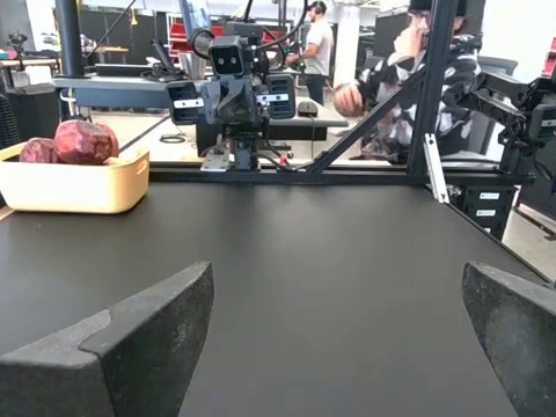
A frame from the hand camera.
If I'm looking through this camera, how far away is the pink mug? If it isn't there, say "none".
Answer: none
